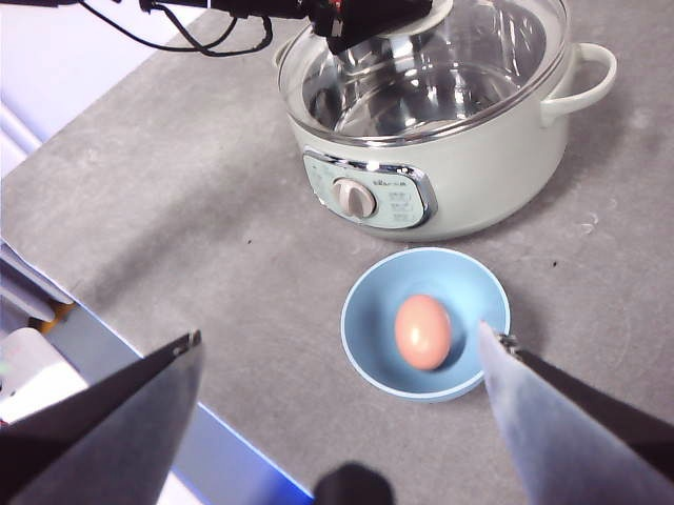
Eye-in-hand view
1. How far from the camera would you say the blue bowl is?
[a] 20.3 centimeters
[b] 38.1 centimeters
b
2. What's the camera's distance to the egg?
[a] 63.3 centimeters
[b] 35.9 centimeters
b
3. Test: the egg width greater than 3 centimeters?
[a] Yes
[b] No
a
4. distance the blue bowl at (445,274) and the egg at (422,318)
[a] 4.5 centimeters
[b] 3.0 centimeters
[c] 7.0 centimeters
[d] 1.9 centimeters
a
